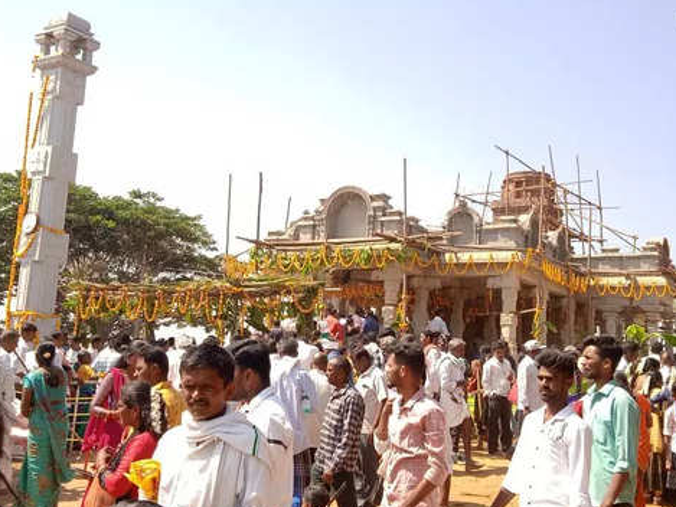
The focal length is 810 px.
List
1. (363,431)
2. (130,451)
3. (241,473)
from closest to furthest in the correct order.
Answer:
(241,473), (130,451), (363,431)

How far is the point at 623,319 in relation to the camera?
3066 centimetres

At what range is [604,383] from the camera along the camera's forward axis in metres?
5.22

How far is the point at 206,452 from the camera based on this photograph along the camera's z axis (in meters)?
3.07

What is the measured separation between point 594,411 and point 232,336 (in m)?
13.5

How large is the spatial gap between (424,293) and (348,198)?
13.4 feet

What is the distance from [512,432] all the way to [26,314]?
1054 centimetres

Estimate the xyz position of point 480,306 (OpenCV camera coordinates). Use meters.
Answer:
(4.79, 1.76, 27.22)

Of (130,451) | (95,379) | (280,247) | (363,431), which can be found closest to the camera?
(130,451)

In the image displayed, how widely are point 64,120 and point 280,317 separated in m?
6.90

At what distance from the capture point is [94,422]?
848 cm

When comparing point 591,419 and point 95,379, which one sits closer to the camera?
point 591,419

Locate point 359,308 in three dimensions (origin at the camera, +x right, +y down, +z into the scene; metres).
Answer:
(0.67, 1.70, 24.97)

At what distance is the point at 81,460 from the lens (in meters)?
11.9

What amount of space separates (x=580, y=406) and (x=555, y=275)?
17.5 m

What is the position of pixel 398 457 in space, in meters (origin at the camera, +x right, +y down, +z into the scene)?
(0.35, 1.17, 4.69)

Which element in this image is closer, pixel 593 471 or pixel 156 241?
pixel 593 471

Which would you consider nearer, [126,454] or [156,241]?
[126,454]

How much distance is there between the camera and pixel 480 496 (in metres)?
10.3

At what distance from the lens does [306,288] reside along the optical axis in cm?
1743

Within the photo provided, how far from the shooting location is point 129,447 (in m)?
4.54

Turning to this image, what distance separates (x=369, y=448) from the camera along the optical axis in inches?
346

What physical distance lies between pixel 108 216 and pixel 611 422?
33.4 m
